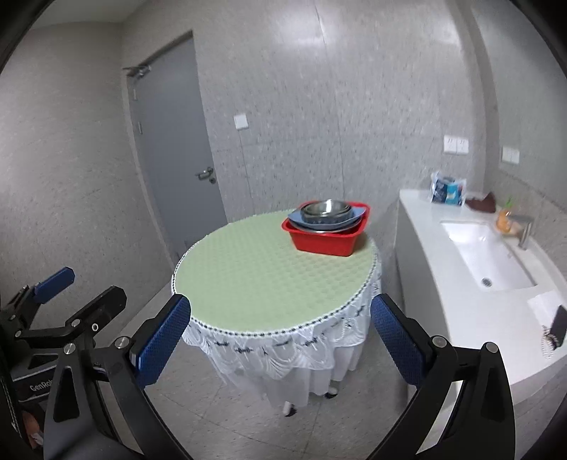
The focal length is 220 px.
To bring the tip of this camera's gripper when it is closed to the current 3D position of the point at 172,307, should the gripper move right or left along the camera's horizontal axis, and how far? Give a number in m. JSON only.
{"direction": "left", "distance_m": 0.054}

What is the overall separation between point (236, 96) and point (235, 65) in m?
0.207

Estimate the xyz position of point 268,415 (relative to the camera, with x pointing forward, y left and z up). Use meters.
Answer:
(0.784, 0.053, -0.889)

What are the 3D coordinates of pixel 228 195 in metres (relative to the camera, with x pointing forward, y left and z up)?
(1.439, 0.339, 0.248)

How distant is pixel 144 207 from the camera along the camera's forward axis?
1.678m

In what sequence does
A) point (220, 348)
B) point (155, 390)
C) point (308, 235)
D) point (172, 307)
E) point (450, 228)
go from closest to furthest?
point (172, 307) → point (220, 348) → point (308, 235) → point (450, 228) → point (155, 390)

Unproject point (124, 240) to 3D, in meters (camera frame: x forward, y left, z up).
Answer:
(1.489, 1.279, -0.067)

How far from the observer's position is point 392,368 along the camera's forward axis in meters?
0.892

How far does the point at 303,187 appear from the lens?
125.5 cm

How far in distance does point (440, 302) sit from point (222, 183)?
1.362 metres

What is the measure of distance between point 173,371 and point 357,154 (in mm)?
1661

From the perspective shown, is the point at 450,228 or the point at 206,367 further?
the point at 206,367

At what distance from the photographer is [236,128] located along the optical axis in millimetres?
1210

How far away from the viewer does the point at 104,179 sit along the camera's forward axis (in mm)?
1258

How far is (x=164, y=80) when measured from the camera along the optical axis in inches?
45.83

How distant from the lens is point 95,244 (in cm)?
121.6

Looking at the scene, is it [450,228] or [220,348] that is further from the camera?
[450,228]

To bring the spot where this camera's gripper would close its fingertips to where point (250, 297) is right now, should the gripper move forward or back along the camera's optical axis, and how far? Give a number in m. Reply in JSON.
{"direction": "forward", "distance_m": 0.306}

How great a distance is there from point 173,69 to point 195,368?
1.997 m

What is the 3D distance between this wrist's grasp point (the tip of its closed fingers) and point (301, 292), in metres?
0.316

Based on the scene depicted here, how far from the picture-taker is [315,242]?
1.749ft

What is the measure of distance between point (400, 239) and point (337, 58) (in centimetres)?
102.1

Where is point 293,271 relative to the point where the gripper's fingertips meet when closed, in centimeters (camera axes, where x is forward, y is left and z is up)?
(36.7, -3.2, -5.3)

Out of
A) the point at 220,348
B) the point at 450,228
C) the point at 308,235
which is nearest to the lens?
the point at 220,348

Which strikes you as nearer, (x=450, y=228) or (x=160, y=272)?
(x=450, y=228)

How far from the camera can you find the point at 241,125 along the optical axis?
1182 mm

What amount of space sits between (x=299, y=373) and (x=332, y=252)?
299 millimetres
